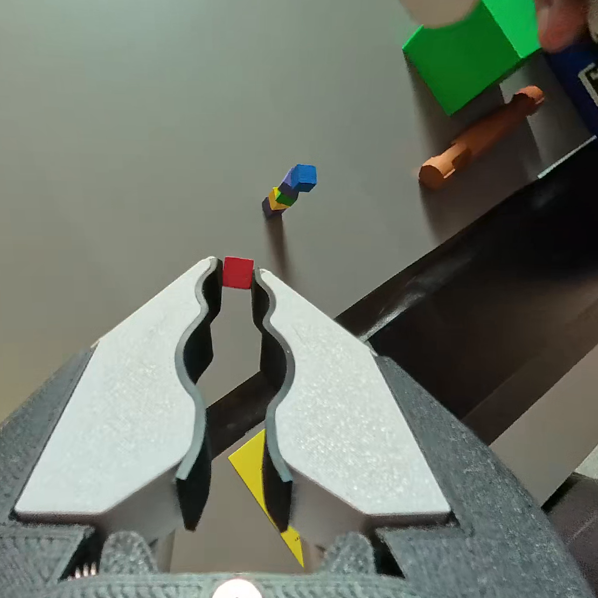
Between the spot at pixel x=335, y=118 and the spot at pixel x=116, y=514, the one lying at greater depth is the spot at pixel x=335, y=118.
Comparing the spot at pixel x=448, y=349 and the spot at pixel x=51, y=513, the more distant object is the spot at pixel x=448, y=349.
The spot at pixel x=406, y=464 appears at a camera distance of 7 cm.
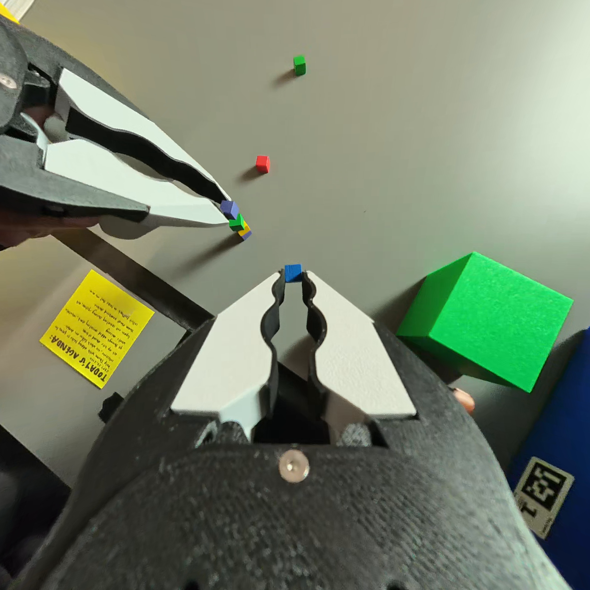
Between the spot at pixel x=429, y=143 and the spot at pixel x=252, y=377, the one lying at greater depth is the spot at pixel x=429, y=143.
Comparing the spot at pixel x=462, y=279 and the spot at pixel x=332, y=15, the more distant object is the spot at pixel x=332, y=15.
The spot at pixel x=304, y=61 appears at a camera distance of 24 cm.
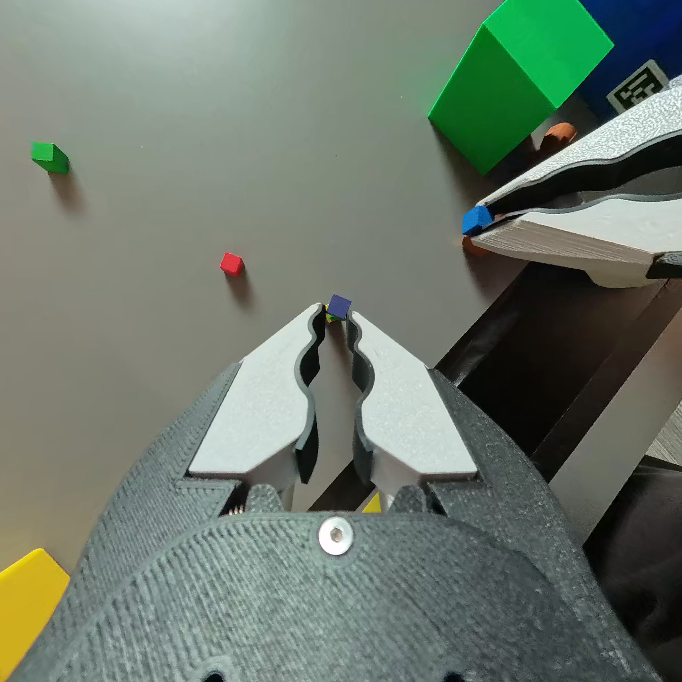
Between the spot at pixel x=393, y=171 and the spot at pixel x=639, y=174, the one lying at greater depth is the spot at pixel x=393, y=171.
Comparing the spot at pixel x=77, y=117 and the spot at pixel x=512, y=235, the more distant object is the spot at pixel x=77, y=117.
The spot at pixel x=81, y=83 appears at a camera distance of 17 cm.
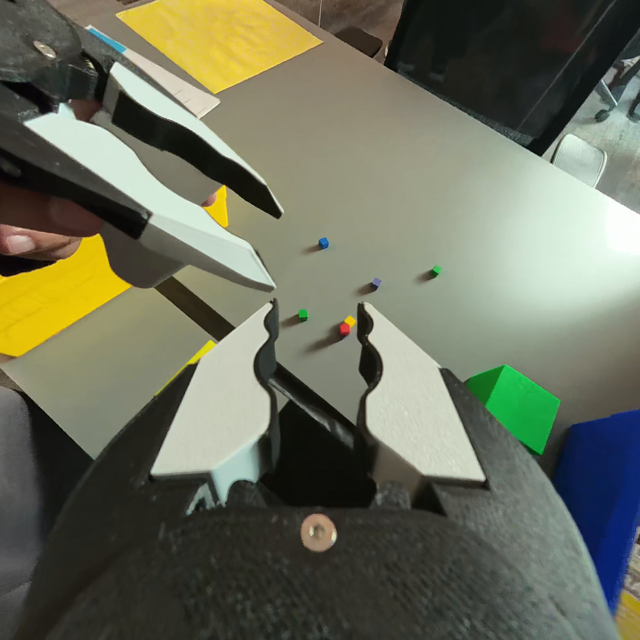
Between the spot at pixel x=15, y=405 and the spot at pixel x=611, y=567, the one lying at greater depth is the spot at pixel x=15, y=405.
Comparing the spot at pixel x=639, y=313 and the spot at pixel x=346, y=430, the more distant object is the spot at pixel x=639, y=313.
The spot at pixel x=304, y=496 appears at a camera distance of 28 cm.
